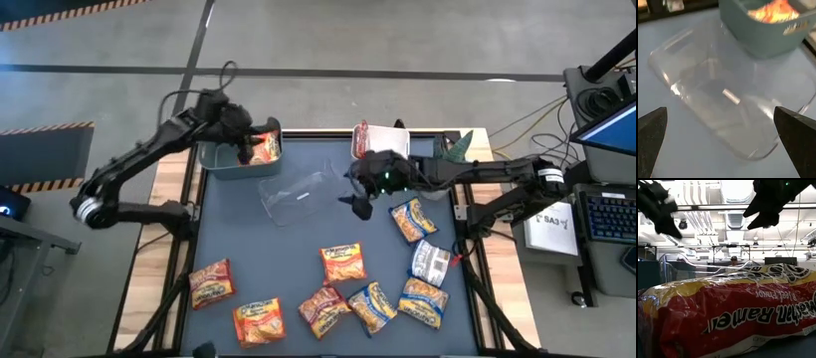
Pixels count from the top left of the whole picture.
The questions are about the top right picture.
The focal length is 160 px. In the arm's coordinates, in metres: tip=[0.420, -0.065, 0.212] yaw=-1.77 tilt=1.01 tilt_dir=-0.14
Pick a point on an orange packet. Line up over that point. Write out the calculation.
Orange packet: pixel (777, 11)
Spot straight below the gripper: (726, 172)
Error right in the image ≈ 0.138 m
Error up in the image ≈ 0.319 m
Image right, in the arm's axes = (cos(yaw), sin(yaw)) = (cos(-1.77), sin(-1.77)) = (-0.198, -0.980)
Image up, in the arm's axes = (-sin(yaw), cos(yaw)) = (0.980, -0.198)
Move = error right · image right + error up · image up = 0.138 · (-0.198, -0.980) + 0.319 · (0.980, -0.198) = (0.285, -0.198) m
Goal = tip + move = (0.420, -0.065) + (0.285, -0.198) = (0.705, -0.263) m
Distance to move = √(0.285² + (-0.198)²) = 0.347 m
Lined up already (within 0.02 m)? 0.347 ≥ 0.02, so no
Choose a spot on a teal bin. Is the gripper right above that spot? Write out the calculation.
Teal bin: pixel (775, 27)
Spot straight below the gripper: (726, 172)
Error right in the image ≈ 0.109 m
Error up in the image ≈ 0.230 m
Image right, in the arm's axes = (cos(yaw), sin(yaw)) = (cos(-1.77), sin(-1.77)) = (-0.198, -0.980)
Image up, in the arm's axes = (-sin(yaw), cos(yaw)) = (0.980, -0.198)
Move = error right · image right + error up · image up = 0.109 · (-0.198, -0.980) + 0.230 · (0.980, -0.198) = (0.204, -0.152) m
Goal = tip + move = (0.420, -0.065) + (0.204, -0.152) = (0.624, -0.217) m
Distance to move = √(0.204² + (-0.152)²) = 0.254 m
Lined up (within 0.02 m)? 0.254 ≥ 0.02, so no
